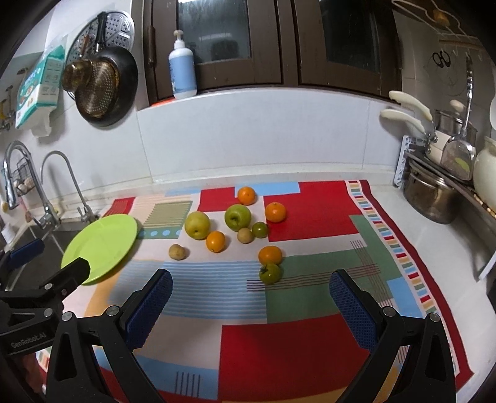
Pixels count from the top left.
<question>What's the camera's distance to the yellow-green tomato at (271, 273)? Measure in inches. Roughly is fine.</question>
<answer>10 inches.</answer>
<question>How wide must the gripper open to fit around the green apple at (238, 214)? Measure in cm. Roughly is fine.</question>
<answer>5 centimetres.</answer>
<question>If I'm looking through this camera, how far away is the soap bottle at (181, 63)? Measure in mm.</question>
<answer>316 millimetres.</answer>
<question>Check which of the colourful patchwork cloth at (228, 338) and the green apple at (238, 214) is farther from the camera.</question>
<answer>The green apple.</answer>
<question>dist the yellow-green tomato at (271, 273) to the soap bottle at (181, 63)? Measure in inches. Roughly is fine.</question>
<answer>18 inches.</answer>
